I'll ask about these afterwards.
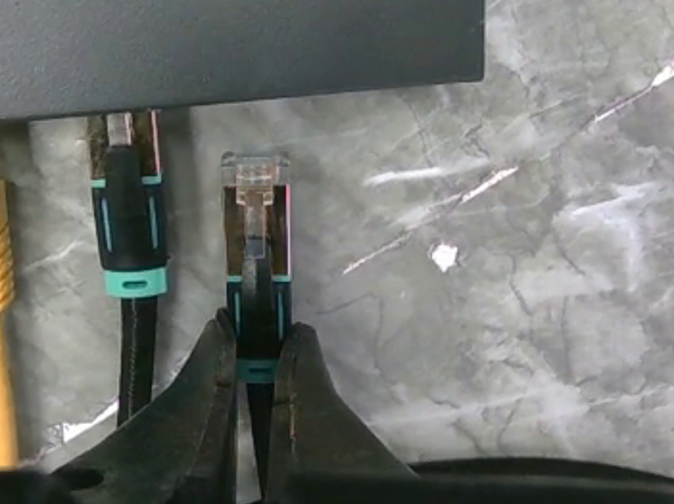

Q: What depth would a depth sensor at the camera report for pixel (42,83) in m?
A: Around 0.107 m.
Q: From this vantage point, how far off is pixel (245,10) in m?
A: Around 0.109 m.
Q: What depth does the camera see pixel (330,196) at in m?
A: Around 0.146 m.
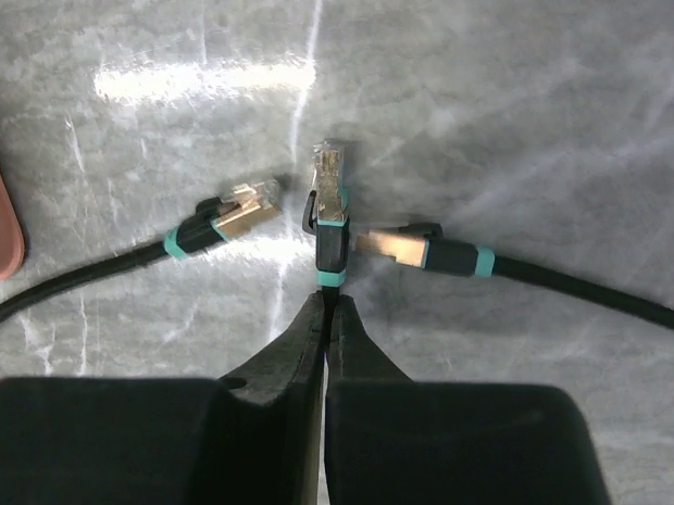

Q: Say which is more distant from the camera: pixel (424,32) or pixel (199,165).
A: Pixel (199,165).
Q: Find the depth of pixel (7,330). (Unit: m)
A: Around 0.183 m.
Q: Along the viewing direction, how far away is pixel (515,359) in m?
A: Around 0.151 m.
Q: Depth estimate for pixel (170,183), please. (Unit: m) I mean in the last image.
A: Around 0.144 m.
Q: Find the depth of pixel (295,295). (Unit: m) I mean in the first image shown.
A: Around 0.151 m.
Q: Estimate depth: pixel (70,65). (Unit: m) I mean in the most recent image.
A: Around 0.133 m.
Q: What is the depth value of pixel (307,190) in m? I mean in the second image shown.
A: Around 0.137 m.
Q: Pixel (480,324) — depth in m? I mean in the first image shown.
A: Around 0.161 m.
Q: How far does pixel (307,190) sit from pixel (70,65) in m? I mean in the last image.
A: Around 0.082 m.
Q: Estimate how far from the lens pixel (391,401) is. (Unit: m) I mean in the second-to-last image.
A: Around 0.163 m.
